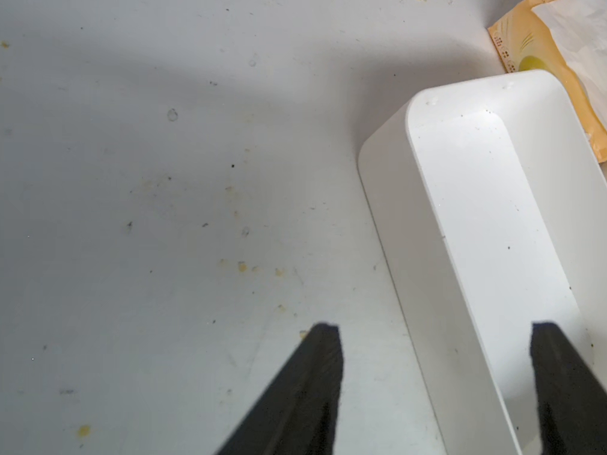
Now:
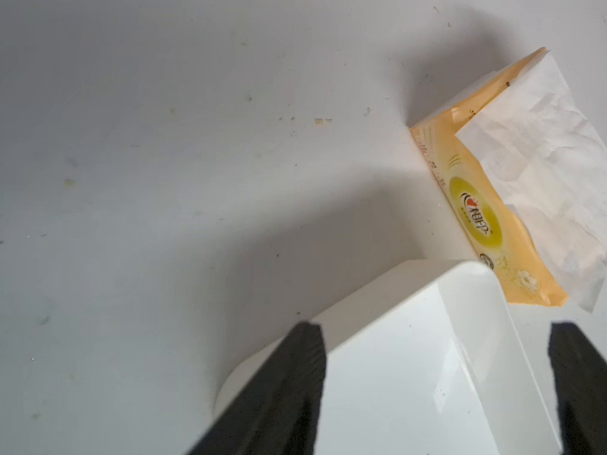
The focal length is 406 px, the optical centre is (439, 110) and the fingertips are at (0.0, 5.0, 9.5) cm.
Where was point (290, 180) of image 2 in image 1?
[402, 30]
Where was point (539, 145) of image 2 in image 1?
[593, 39]
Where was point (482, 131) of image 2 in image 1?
[551, 14]
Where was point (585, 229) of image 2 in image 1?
out of view
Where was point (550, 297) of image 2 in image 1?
[601, 152]
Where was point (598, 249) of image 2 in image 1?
out of view
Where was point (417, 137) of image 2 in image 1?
[493, 32]
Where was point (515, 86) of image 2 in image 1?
out of view
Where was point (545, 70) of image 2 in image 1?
out of view
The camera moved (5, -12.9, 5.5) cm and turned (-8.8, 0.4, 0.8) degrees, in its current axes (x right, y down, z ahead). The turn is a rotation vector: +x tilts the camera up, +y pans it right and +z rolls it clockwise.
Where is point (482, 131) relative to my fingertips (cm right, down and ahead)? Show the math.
Match in image 1: (551, 14)
Lens distortion: small
Corrected for the turn = (551, 14) rotated by (8.8, -0.4, -0.8) degrees = (552, -56)
Shift in y = -56 - 131 = -187 px
Pixels from centre = -56 - 110 = -166 px
Depth = (focal length * move down - pixels from centre * move ahead) / shift = (406 * (-12.9) - (-166) * 5.5) / (-187) = (-5237.4 - (-913)) / (-187) = -4324.4 / (-187) = 23.1 cm
Right of the camera = (x - centre x) * depth / focal length = (482 - 439) * 23.1 / 406 = 2.4 cm
Down from the camera = (y - centre y) * depth / focal length = (131 - 110) * 23.1 / 406 = 1.2 cm
Offset = (right, down, depth) - fingertips = (2.4, 1.2, 23.1) - (0.0, 5.0, 9.5) = (2.4, -3.8, 13.6) cm
Would the fingertips close on that exact spot? no
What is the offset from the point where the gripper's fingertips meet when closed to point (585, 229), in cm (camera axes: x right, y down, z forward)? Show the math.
Match in image 1: out of view, so can't triangulate
Depth by eye ~ 24.1 cm
Right of the camera ~ 8.7 cm
Down from the camera ~ 6.6 cm
Offset = (right, down, depth) - fingertips = (8.7, 6.6, 24.1) - (0.0, 5.0, 9.5) = (8.7, 1.6, 14.6) cm
Would the fingertips close on that exact spot? no
